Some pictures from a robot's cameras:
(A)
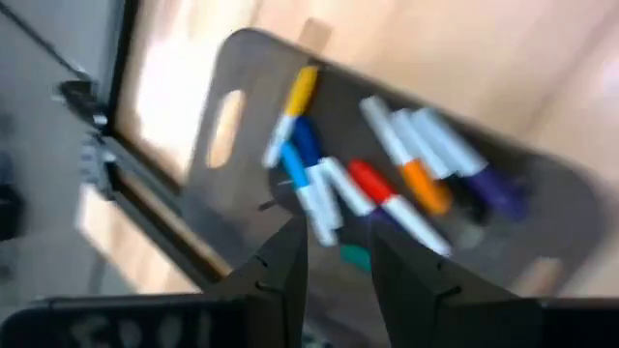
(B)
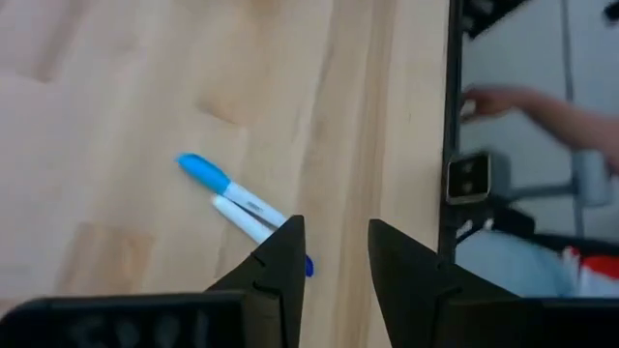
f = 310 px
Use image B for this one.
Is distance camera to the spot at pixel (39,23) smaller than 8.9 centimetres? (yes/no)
no
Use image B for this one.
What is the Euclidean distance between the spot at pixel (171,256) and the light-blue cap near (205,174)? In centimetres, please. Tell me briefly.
They're about 6 centimetres apart.
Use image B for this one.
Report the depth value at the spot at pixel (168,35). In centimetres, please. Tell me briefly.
About 23 centimetres.
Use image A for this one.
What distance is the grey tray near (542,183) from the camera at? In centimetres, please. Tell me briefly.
Roughly 18 centimetres.
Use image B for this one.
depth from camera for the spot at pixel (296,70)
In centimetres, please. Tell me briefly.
Roughly 27 centimetres.
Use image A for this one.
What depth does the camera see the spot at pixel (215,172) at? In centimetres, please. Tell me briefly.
It's 31 centimetres away.
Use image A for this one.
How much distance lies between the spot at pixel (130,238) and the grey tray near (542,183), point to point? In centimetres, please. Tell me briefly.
That's roughly 43 centimetres.
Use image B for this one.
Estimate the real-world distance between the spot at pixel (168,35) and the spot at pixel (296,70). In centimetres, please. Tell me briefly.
Looks like 10 centimetres.
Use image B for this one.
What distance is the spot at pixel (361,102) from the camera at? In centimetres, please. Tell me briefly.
29 centimetres, roughly.
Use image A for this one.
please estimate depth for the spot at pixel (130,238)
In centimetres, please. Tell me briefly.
Roughly 39 centimetres.
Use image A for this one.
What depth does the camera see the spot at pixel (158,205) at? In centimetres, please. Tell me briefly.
34 centimetres.
